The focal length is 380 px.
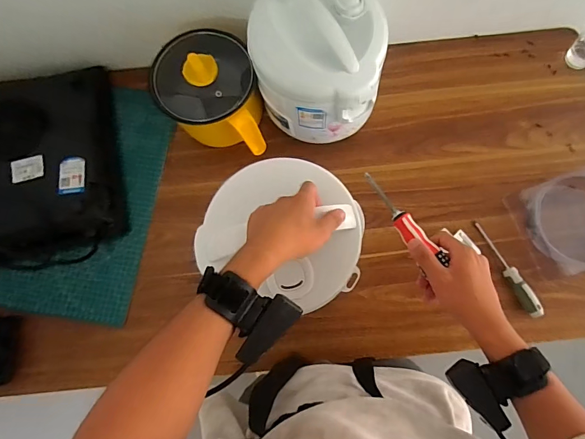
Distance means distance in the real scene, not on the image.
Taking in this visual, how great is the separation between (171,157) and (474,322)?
60.7 cm

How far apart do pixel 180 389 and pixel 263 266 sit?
12.1 centimetres

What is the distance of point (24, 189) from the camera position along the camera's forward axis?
0.721m

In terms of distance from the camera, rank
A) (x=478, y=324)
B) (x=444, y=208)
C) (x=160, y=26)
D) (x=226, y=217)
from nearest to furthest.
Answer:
1. (x=478, y=324)
2. (x=226, y=217)
3. (x=444, y=208)
4. (x=160, y=26)

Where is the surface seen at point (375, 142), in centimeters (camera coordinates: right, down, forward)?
(16.2, -14.8, 71.1)

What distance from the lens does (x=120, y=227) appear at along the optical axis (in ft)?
2.362

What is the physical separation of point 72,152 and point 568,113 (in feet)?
3.100

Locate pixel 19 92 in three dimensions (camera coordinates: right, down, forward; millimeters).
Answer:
(-520, -245, 775)

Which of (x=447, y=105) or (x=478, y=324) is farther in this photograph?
(x=447, y=105)

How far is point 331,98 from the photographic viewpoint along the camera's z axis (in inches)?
21.05

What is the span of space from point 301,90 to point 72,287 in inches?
21.09

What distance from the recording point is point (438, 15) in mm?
735

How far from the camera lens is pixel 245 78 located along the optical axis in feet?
2.207

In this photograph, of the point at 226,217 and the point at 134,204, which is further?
the point at 134,204

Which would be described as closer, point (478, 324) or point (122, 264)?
point (478, 324)

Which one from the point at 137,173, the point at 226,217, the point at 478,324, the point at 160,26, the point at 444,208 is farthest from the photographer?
the point at 160,26

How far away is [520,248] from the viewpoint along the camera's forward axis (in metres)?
0.653

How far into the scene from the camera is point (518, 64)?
0.728 metres

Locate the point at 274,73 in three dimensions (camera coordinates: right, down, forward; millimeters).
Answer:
(-23, -207, 536)

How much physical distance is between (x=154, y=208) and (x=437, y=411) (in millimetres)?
579

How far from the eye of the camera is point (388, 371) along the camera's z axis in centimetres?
54.6

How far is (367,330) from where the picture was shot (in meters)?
0.650

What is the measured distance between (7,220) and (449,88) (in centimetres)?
85.7
